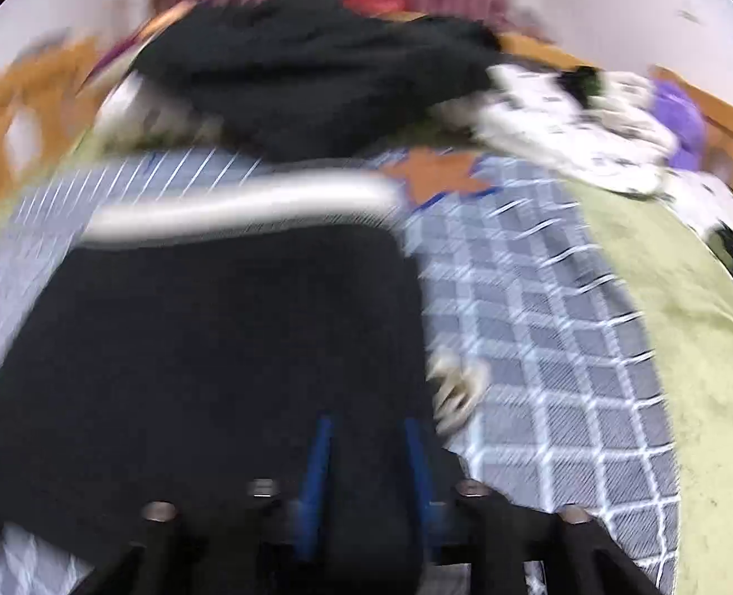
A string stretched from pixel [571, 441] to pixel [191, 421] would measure 203 mm.
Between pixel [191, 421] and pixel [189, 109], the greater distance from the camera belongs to pixel [189, 109].
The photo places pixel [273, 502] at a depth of 67 mm.
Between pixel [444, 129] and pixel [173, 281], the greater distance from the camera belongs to pixel [444, 129].
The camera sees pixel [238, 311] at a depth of 161 mm.
